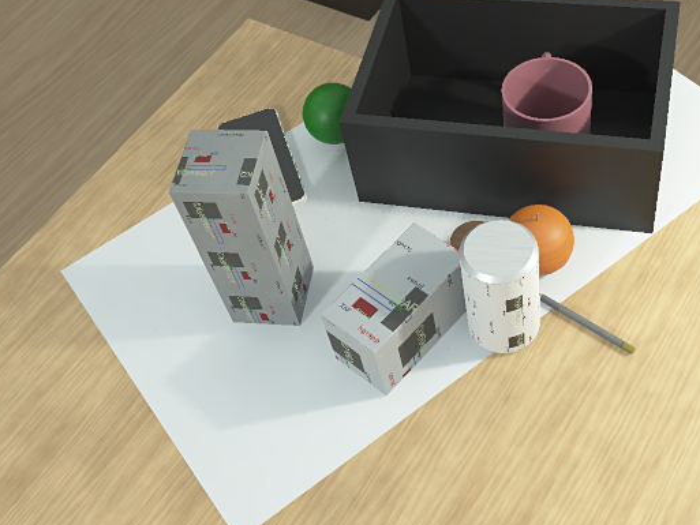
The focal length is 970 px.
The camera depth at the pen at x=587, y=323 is 88 cm.
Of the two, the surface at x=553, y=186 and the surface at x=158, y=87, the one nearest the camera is the surface at x=553, y=186.
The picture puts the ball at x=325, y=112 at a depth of 102 cm.
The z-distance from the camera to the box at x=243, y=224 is 82 cm.
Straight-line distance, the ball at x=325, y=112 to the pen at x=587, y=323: 35 cm.
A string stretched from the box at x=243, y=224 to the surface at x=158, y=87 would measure 162 cm.
